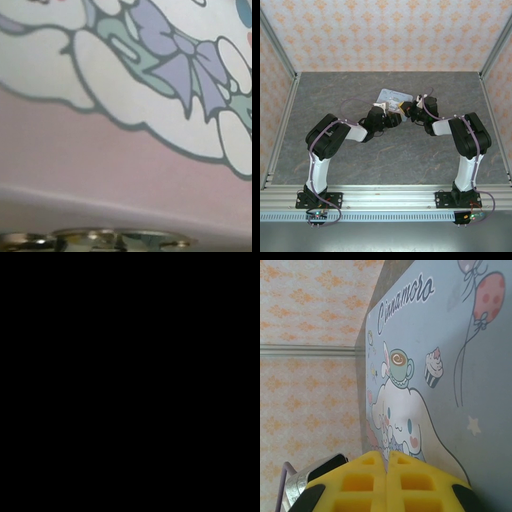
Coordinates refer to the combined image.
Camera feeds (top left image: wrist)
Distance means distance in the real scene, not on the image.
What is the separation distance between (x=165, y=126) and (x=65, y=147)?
0.015m

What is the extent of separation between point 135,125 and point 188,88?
1.3 cm

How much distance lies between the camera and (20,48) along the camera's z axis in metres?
0.040

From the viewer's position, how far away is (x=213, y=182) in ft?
0.166

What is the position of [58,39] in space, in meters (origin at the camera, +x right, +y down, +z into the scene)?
(-0.008, -0.010, 0.044)

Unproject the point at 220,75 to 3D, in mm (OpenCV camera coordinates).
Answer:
(16, -8, 60)

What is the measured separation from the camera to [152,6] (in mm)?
56

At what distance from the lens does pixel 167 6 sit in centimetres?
5.8

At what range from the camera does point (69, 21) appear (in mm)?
45

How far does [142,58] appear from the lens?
0.051 meters

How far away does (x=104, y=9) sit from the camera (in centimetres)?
4.9

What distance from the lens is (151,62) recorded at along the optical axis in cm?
5.1

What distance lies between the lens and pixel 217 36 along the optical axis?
64 millimetres

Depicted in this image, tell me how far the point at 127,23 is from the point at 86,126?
0.057 feet

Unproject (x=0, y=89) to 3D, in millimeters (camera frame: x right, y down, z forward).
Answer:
(-12, -4, 38)
